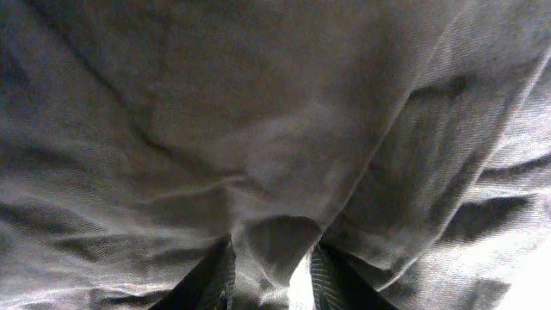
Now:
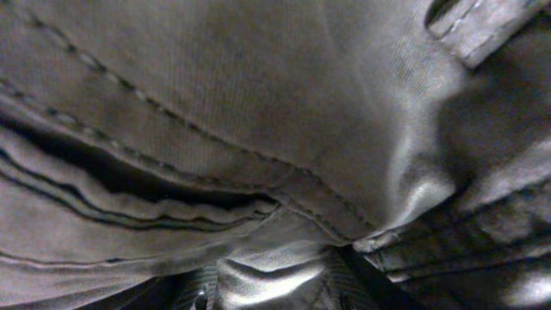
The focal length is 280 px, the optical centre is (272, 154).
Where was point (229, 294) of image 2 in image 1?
out of view
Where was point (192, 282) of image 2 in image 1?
on the gripper
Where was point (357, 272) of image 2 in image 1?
on the gripper
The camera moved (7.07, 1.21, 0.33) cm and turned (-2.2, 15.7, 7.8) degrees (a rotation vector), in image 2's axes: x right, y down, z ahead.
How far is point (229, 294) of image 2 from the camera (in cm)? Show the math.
Match in image 1: out of view, so can't triangulate
Depth by eye ~ 10.6 cm
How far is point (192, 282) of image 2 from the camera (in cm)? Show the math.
Match in image 1: it moves with the camera, so can't triangulate
Depth by eye ~ 7.2 cm
